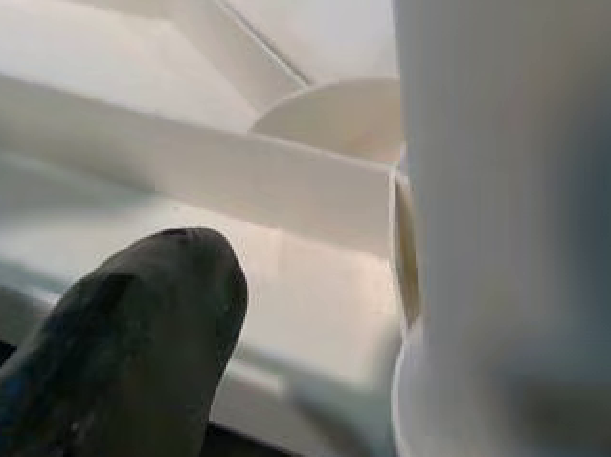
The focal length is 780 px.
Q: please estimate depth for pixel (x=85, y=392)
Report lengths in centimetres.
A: It's about 7 cm away.
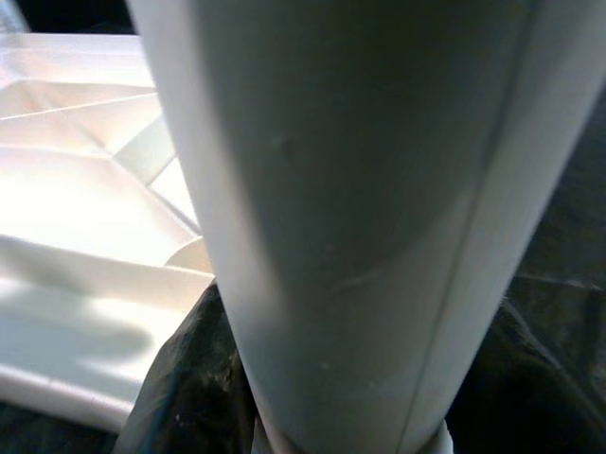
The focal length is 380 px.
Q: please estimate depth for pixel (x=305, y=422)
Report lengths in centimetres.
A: It's about 6 cm away.
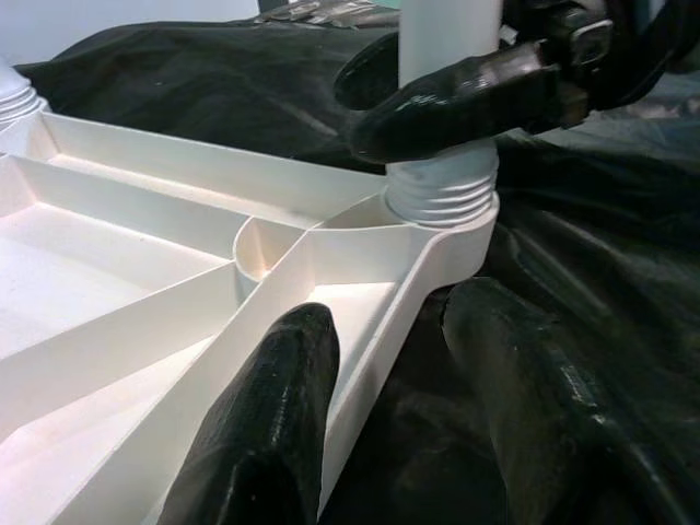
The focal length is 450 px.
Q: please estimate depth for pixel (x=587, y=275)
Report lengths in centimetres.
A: It's about 17 cm away.
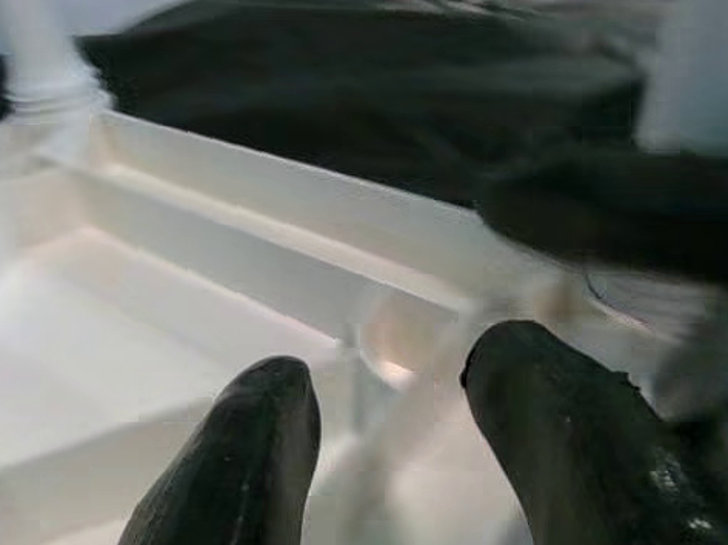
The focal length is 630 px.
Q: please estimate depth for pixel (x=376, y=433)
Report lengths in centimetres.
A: It's about 15 cm away.
